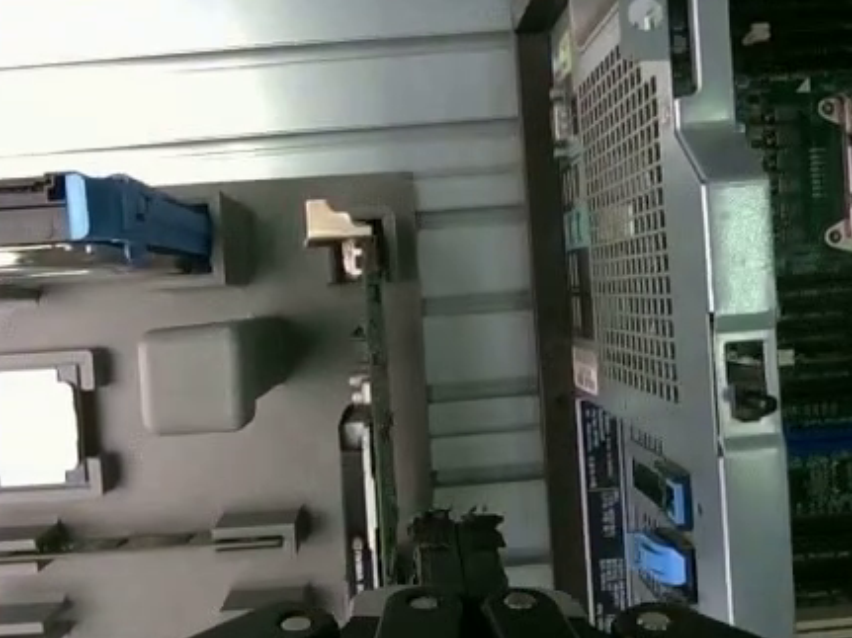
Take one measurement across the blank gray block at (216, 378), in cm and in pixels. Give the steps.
Physical size ≈ 2.9 cm
Edges: (211, 324), (222, 430)
Size in the image = √((222 - 211)² + (430 - 324)²) = 107 px
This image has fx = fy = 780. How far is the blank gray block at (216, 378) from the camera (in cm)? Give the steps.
Depth = focal length · physical size / size in the image = 780 · 2.9 / 107 = 21.1 cm
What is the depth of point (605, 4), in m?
0.270
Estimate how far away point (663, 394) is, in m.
0.230
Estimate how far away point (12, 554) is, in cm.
32.8
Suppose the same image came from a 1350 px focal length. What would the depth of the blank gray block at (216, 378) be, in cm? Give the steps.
Depth = focal length · physical size / size in the image = 1350 · 2.9 / 107 = 36.6 cm
